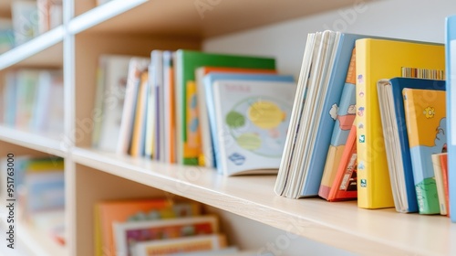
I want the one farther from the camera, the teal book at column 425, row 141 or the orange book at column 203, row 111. the orange book
